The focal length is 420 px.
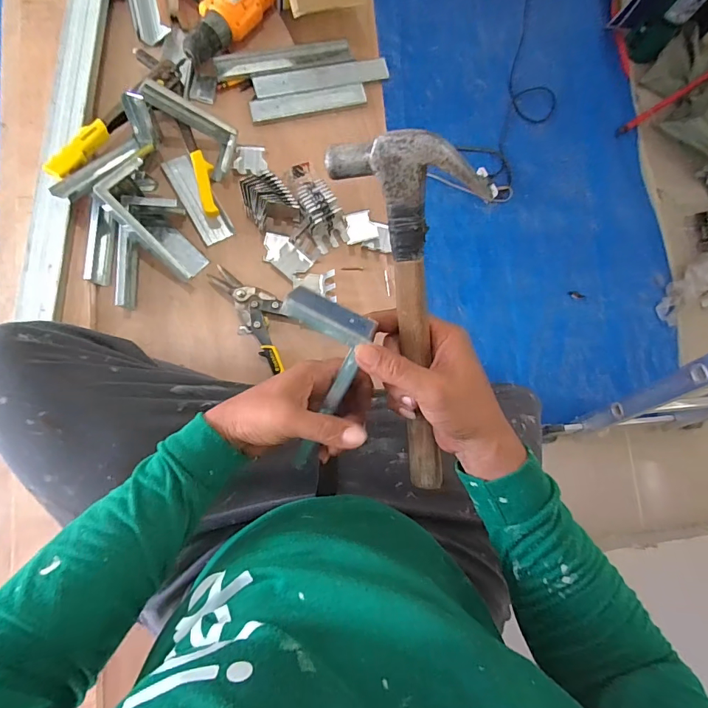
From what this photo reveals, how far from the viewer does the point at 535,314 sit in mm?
1481

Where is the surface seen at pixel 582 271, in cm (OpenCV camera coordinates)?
(85.3, -30.9, 155.6)

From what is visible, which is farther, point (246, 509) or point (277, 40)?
point (277, 40)

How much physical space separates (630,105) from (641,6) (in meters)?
0.334

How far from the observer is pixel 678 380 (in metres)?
0.999

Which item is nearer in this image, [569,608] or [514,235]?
[569,608]

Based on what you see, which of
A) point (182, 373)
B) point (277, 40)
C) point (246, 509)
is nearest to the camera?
point (246, 509)

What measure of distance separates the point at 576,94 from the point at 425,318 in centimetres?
181.5

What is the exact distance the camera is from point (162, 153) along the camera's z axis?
25.43 inches

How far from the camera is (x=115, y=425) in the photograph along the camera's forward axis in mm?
436

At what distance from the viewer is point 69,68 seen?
0.624 meters

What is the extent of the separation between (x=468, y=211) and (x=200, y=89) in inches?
42.47

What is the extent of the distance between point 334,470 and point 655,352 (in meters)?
1.496

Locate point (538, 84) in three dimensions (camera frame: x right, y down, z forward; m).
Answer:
(0.699, -1.024, 1.586)

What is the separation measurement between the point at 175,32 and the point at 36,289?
1.547 ft

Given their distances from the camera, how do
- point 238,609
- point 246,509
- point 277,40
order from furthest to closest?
point 277,40 > point 246,509 > point 238,609

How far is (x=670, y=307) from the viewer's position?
1498mm

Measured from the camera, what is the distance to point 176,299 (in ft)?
2.087

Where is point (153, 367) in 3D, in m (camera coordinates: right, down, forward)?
(-0.241, 0.016, 0.500)

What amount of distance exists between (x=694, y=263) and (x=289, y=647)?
75.04 inches

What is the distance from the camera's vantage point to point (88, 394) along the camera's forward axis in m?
0.436

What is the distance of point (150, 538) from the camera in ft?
1.064

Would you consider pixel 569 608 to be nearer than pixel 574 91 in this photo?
Yes
